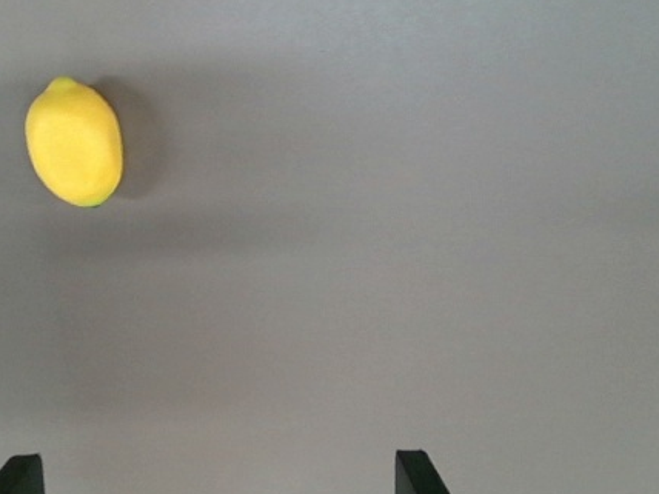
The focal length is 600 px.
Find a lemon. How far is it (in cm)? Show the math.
Location: (73, 126)
Edges: (73, 80), (73, 203)
Span in pixels = 203 − 80 = 123 px
Actual span ≈ 8.6 cm
Distance from the camera = focal length × actual span / span in pixels = 600 × 8.6 / 123 = 42.0 cm
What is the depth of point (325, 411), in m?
0.539
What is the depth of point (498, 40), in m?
0.430
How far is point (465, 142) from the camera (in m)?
0.456
